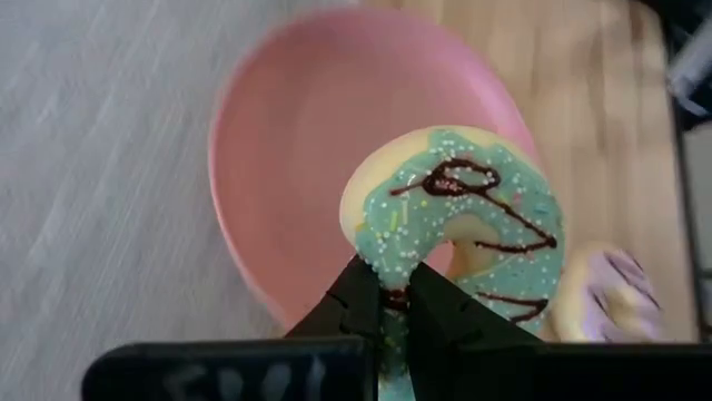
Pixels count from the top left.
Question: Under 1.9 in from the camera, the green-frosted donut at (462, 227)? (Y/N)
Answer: N.

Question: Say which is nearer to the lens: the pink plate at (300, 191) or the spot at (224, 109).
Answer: Pretty sure it's the spot at (224, 109).

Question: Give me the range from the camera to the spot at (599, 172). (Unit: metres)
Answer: 0.306 m.

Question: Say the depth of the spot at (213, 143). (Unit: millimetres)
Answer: Approximately 154 mm.

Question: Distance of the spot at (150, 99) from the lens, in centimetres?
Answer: Around 18.5 cm.

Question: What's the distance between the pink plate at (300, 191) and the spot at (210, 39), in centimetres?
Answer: 10.2 cm or so.

